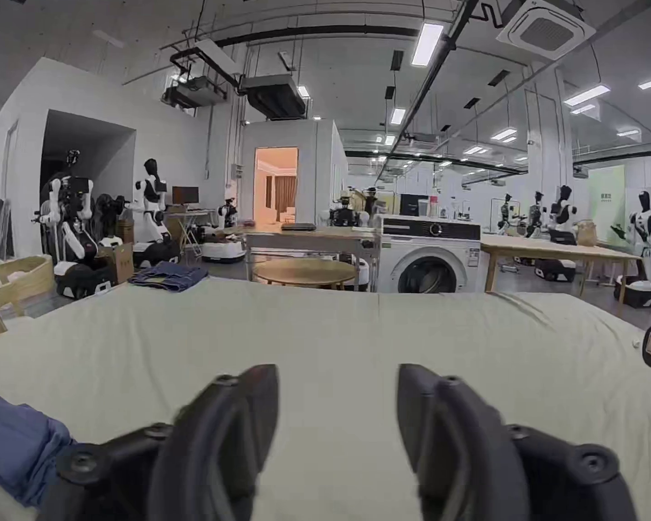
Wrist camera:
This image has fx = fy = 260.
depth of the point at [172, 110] 4.43 m
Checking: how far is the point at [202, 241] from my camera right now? 4.22 m
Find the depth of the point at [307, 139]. 6.06 m
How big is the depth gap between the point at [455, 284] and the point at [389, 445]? 1.10 m
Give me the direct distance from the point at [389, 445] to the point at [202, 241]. 4.55 m
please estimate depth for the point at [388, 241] 1.37 m
